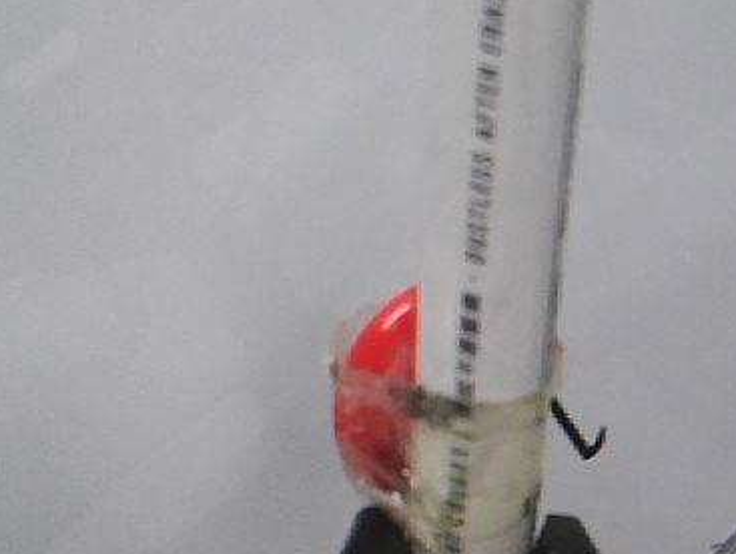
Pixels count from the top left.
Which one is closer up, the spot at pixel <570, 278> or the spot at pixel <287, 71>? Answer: Looks like the spot at pixel <287, 71>.
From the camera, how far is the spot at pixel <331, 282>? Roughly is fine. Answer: Estimated at 8 in.
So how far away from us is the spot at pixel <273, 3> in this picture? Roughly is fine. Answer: Around 7 in.
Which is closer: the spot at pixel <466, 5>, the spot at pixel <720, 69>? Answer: The spot at pixel <466, 5> is closest.
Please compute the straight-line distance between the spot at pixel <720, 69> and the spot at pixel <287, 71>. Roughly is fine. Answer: Around 4 in.
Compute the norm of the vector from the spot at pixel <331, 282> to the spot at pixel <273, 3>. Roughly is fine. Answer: roughly 2 in
